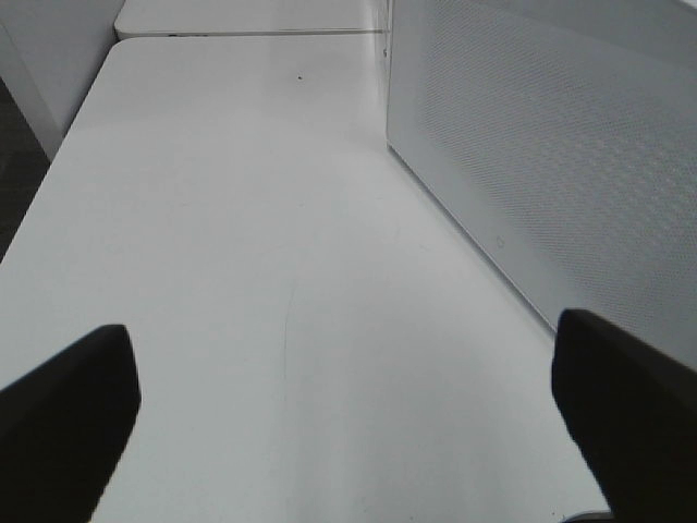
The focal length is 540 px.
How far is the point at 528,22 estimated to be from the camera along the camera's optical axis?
31.5 cm

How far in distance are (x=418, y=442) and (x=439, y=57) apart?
27.9cm

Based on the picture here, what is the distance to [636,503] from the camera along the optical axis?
9.4 centimetres

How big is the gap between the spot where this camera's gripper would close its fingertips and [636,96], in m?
0.23

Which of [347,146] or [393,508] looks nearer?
[393,508]

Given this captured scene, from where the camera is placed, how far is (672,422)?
0.08 metres

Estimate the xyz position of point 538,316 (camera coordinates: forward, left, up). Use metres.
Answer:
(0.411, -0.146, -0.060)

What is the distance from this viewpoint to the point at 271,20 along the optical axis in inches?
28.85

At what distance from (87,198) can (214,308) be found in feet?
0.62

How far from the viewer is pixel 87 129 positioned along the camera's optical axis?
1.915 feet

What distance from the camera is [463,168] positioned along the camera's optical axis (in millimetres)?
434

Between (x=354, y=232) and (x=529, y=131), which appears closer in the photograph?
(x=529, y=131)

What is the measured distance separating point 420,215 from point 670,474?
1.330ft

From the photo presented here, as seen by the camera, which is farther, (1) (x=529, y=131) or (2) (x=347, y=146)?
(2) (x=347, y=146)

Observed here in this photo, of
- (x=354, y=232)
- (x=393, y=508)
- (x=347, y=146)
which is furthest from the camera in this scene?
(x=347, y=146)

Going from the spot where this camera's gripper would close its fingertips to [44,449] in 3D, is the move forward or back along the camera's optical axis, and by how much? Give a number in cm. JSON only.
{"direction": "back", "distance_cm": 3.4}

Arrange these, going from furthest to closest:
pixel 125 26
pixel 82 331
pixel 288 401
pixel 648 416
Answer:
pixel 125 26
pixel 82 331
pixel 288 401
pixel 648 416

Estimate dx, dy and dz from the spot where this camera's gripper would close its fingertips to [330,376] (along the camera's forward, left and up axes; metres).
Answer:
(0.261, 0.011, -0.067)

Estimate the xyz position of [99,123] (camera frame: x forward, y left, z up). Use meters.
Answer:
(0.589, 0.268, 0.124)

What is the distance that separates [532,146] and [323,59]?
1.257 feet

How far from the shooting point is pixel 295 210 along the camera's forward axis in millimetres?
492

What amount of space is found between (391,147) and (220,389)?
0.29m

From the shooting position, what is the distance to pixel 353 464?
0.34m

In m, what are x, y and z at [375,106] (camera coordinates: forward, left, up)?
(0.598, -0.032, 0.146)

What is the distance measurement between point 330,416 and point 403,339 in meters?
0.08

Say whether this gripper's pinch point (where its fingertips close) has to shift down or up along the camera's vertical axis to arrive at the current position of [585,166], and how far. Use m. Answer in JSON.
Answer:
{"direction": "up", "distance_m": 0.073}

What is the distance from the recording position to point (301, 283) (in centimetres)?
43.6
